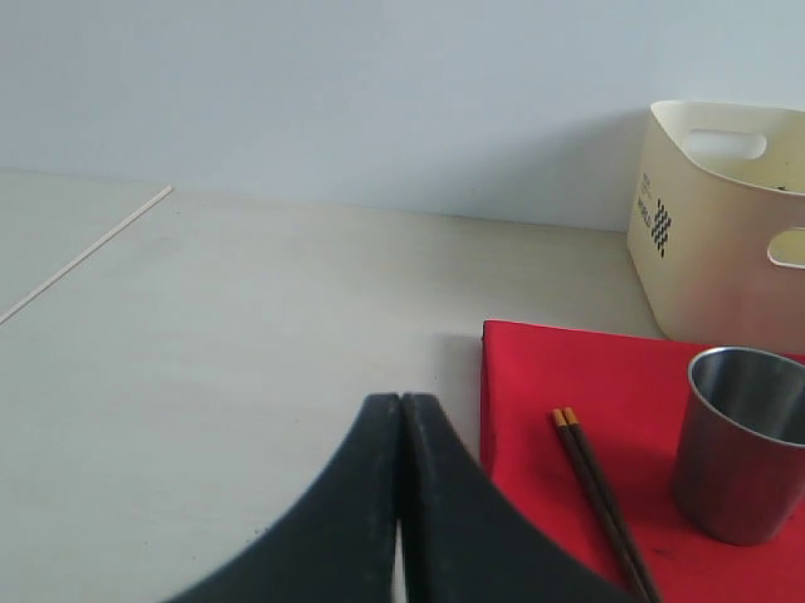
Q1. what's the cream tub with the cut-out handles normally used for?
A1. storing or carrying things

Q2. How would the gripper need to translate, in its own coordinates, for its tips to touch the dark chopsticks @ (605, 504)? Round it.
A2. Travel 0.11 meters to the right, 0.16 meters down and 0.17 meters forward.

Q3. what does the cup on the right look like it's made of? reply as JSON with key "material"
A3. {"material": "metal"}

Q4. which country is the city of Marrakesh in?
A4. Morocco

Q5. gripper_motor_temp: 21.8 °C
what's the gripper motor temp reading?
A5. The gripper motor temp is 21.8 °C.

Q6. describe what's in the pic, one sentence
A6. A pale tabletop with a red surface on the right holding a silver cup and two dark sticks, a cream basket behind it, and dark gripper fingers at the bottom.

